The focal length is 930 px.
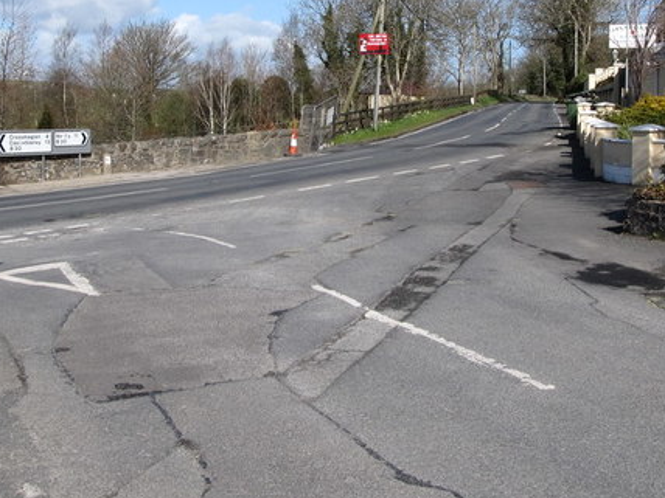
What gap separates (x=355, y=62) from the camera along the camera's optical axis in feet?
237

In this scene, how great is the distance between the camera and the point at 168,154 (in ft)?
125

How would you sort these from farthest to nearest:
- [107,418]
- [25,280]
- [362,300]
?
[25,280], [362,300], [107,418]

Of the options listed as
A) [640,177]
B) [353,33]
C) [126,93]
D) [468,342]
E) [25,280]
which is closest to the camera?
[468,342]

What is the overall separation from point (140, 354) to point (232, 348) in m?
0.79

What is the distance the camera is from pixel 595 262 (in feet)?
39.8

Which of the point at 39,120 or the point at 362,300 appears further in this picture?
the point at 39,120

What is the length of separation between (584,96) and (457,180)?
4418cm

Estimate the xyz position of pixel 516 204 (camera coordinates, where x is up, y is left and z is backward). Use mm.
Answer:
(929, -3758, -18855)

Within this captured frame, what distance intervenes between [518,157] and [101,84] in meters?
29.0

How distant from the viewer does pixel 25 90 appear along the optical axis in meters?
42.4

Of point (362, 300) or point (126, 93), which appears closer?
point (362, 300)

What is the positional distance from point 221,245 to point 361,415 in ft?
30.3

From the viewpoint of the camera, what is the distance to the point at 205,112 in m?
58.2

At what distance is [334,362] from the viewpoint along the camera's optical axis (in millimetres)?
7772

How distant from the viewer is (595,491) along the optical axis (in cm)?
490

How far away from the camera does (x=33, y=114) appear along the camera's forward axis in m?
43.3

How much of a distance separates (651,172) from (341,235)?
277 inches

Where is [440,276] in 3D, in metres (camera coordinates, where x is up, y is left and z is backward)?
(-0.34, -1.35, -11.60)

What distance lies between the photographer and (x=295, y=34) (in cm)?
7773

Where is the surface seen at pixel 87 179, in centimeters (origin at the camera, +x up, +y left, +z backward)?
(263, 913, -3466)

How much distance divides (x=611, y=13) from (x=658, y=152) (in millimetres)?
54401

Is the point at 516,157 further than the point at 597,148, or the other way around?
the point at 516,157
